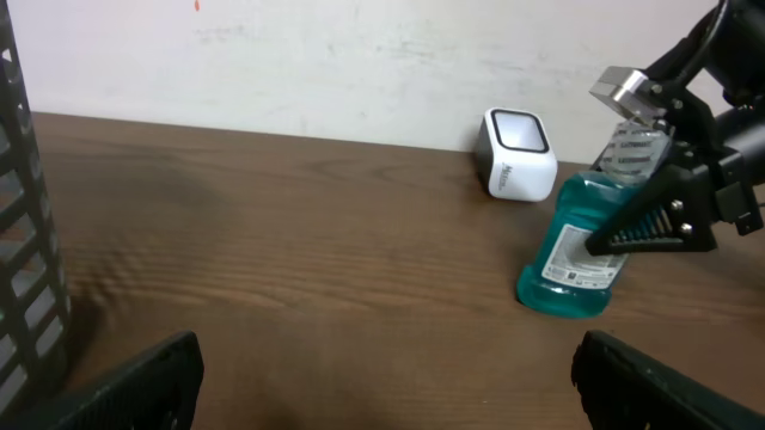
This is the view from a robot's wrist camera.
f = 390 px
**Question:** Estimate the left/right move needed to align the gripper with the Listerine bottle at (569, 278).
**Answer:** Right 15.5 centimetres

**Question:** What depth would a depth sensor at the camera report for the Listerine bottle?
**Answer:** 32.4 centimetres

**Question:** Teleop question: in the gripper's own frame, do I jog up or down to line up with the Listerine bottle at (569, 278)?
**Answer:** Down

